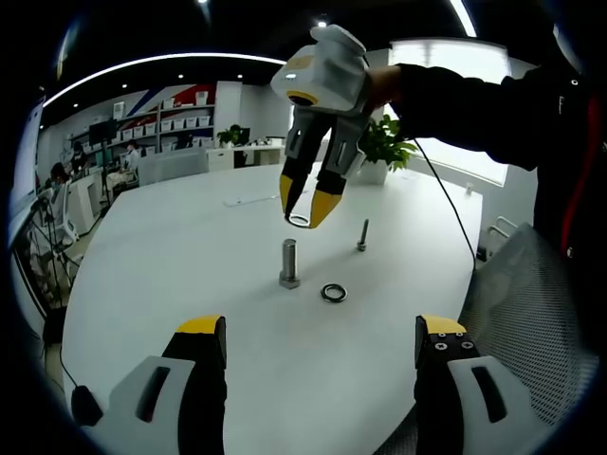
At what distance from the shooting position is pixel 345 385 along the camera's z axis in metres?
0.149

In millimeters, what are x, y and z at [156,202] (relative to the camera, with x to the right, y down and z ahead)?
(-543, -101, 537)

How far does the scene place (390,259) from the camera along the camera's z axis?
1.163 ft

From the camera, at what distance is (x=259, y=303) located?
23.8 centimetres

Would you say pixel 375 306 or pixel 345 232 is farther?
pixel 345 232

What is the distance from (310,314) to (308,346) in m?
0.047

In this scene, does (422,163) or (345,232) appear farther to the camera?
(422,163)

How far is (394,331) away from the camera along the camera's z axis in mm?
209

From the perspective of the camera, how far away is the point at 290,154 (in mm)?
217

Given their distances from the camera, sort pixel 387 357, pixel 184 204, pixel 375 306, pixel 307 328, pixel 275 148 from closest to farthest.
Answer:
pixel 387 357, pixel 307 328, pixel 375 306, pixel 184 204, pixel 275 148

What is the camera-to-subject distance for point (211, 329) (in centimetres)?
8.6

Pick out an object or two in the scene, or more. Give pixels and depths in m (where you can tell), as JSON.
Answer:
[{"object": "large bolt", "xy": [288, 263], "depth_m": 0.259}, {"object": "potted plant", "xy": [385, 146], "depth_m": 0.826}, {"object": "small bolt", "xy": [362, 240], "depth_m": 0.368}, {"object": "large washer", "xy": [298, 219]}]

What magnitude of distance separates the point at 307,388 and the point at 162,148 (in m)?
5.772

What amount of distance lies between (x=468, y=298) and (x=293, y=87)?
408 mm

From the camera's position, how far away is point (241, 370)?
0.501ft

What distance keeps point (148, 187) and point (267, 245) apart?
2.771ft

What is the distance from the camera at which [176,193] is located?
0.620m

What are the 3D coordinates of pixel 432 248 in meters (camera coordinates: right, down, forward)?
(0.272, 0.040, 0.401)
